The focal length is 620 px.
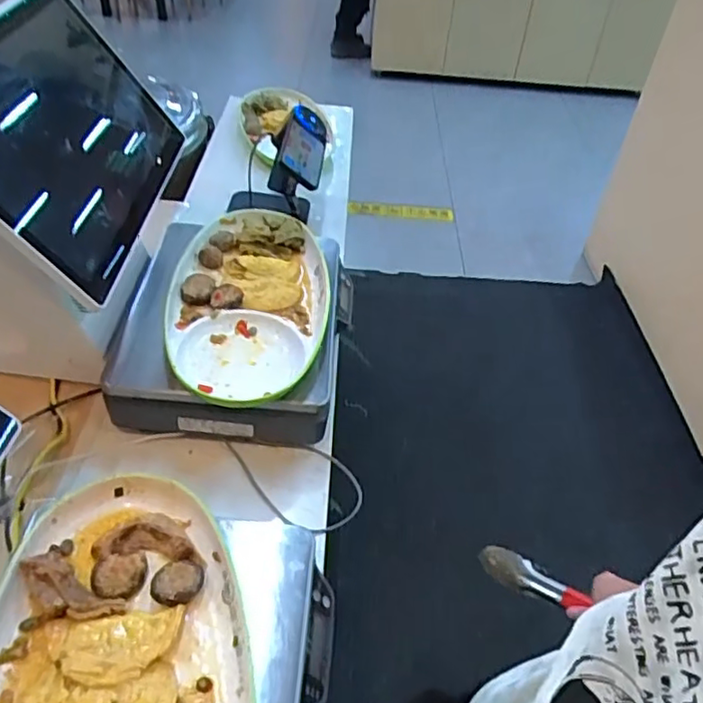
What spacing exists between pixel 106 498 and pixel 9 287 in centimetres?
29.3

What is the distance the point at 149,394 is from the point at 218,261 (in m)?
0.225

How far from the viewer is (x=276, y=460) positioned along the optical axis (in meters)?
0.744

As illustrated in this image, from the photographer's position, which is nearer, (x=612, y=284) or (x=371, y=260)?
(x=612, y=284)

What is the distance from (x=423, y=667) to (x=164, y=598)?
3.308 ft

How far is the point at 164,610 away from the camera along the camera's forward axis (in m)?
0.491

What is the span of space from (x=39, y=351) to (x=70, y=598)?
373 mm

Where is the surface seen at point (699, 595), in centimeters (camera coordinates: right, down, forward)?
(14.8, 10.3, 26.4)

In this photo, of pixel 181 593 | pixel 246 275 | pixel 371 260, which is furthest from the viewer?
pixel 371 260

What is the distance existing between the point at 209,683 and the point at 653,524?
1.350m

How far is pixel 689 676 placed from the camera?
0.838ft

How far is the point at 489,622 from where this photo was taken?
55.70 inches

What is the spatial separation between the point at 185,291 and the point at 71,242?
1.260 feet

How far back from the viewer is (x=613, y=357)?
5.860 feet

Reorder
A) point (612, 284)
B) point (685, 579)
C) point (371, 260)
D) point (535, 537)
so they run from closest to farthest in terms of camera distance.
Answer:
point (685, 579) < point (535, 537) < point (612, 284) < point (371, 260)

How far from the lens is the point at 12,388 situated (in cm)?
76.3

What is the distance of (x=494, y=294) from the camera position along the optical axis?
1.994 metres

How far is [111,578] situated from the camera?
0.503m

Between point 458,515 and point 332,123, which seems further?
point 458,515

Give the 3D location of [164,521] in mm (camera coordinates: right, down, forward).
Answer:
(-161, 146, 536)

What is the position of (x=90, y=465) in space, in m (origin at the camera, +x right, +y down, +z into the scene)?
(-0.292, 0.127, 0.696)

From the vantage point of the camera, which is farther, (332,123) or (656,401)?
(656,401)

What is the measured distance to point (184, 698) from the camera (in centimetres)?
45.7
